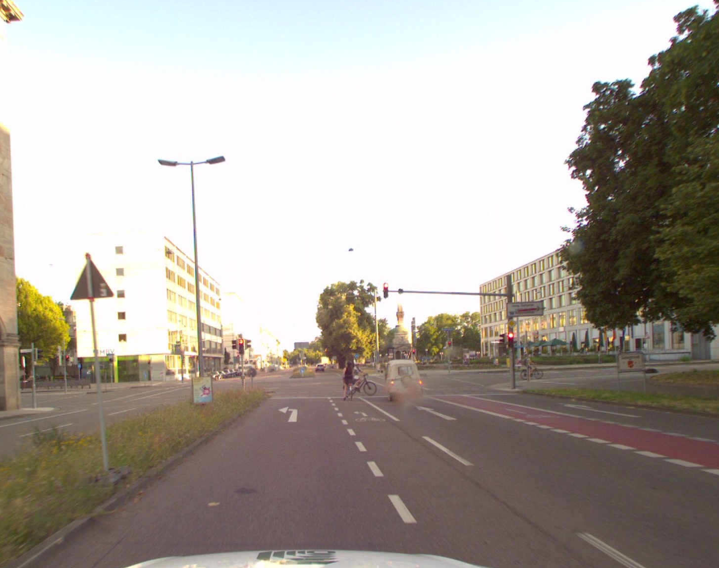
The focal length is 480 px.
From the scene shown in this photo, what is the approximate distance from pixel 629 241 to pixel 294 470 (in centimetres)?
1935

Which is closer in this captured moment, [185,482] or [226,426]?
[185,482]

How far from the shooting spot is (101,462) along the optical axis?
18.6ft

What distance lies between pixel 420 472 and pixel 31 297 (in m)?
73.3

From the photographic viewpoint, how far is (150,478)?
5.71 m

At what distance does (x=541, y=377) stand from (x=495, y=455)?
1239 inches

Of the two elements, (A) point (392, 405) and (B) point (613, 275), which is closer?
(A) point (392, 405)

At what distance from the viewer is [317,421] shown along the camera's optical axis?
501 inches

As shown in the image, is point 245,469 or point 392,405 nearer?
point 245,469

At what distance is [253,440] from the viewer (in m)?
9.32

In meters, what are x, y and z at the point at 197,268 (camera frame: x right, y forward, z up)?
(-5.67, 16.32, 0.55)

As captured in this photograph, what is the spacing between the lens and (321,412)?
15.1m

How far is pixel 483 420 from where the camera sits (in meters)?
12.8

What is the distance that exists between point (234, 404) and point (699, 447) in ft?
38.1

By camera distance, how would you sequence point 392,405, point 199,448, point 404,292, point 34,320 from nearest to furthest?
point 199,448 → point 392,405 → point 404,292 → point 34,320

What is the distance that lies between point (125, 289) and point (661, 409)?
230ft

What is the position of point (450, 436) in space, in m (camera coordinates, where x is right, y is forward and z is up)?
(1.84, 10.02, -3.15)

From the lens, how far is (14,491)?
474cm

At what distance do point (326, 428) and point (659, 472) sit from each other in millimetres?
6538

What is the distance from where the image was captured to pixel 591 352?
85.6 metres

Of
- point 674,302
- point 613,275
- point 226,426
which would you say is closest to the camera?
point 226,426

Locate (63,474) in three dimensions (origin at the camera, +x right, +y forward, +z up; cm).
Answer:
(-399, 565, -247)

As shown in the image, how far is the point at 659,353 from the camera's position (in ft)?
239
